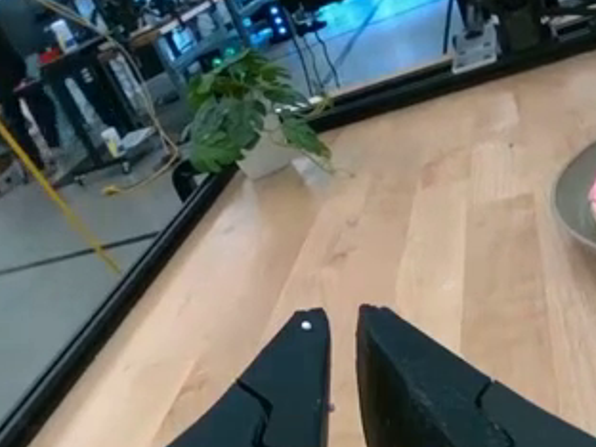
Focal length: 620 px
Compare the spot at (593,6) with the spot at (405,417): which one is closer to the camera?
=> The spot at (405,417)
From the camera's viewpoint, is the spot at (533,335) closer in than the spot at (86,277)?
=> Yep
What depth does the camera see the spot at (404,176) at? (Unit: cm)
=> 59.5 centimeters
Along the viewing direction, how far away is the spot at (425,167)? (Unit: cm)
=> 59.2 centimeters
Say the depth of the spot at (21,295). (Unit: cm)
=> 313.6 centimeters
